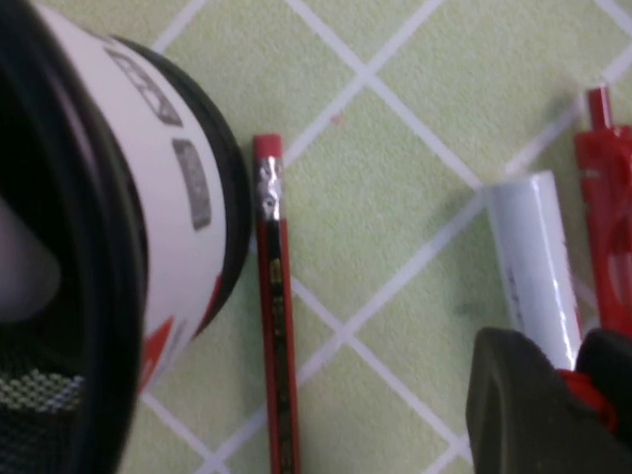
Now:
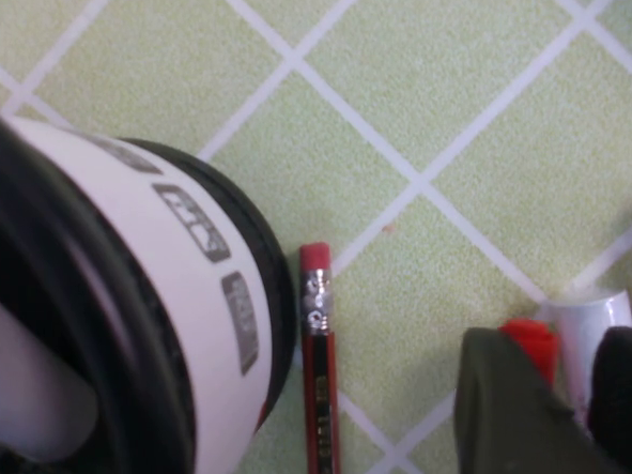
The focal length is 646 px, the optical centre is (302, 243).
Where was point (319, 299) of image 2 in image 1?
[271, 185]
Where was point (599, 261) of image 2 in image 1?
[529, 148]
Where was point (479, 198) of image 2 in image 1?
[421, 89]
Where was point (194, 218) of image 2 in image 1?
[145, 84]
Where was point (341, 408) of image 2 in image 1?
[294, 291]
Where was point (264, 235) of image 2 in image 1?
[217, 125]
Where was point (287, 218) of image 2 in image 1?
[239, 111]
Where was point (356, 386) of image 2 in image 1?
[307, 271]
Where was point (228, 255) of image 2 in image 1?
[179, 124]
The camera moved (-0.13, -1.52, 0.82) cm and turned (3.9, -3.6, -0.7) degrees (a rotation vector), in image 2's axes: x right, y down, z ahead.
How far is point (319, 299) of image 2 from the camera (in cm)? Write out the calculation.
Match in image 1: (271, 185)
Lens distortion: small
Without the rotation = (271, 185) rotated by (-3.9, 3.6, 0.7) degrees = (312, 229)
Disparity in y = 229 − 299 = -70 px
Pixels from centre = 229 − 243 = -14 px
Depth = (focal length × move down − pixels from centre × move ahead) ÷ disparity = (646 × (-1.52) − (-14) × 0.82) ÷ (-70) = (-981.92 − (-11.48)) ÷ (-70) = -970.44 ÷ (-70) = 13.9 cm
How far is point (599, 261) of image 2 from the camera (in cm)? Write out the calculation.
Match in image 1: (529, 148)
Lens distortion: small
Without the rotation = (529, 148) rotated by (-3.9, 3.6, 0.7) degrees = (575, 194)
Disparity in y = 194 − 261 = -67 px
Pixels from centre = 194 − 243 = -49 px
Depth = (focal length × move down − pixels from centre × move ahead) ÷ disparity = (646 × (-1.52) − (-49) × 0.82) ÷ (-67) = (-981.92 − (-40.18)) ÷ (-67) = -941.74 ÷ (-67) = 14.1 cm
